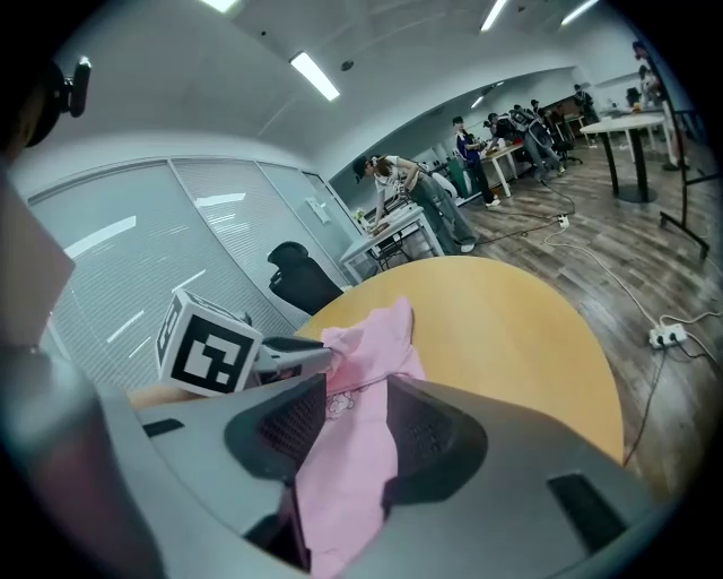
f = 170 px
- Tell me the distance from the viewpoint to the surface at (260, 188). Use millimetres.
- 1528 mm.
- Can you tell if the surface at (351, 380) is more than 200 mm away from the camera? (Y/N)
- Y.
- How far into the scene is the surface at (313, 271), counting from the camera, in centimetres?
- 91.9 cm.
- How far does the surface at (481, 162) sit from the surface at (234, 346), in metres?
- roughly 3.739 m
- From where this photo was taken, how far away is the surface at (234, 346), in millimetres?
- 114 mm or so.
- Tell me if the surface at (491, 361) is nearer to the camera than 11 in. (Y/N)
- Y.
